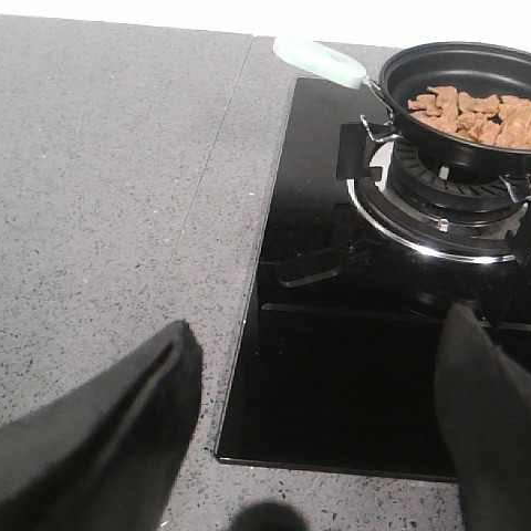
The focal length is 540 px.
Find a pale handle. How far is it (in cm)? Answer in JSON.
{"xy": [320, 60], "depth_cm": 35.4}
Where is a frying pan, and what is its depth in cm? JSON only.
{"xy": [481, 71], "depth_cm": 45.8}
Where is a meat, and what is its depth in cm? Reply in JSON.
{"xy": [509, 121], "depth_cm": 39.2}
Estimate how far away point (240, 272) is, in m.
0.372
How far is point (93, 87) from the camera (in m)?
0.539
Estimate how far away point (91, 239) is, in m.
0.388
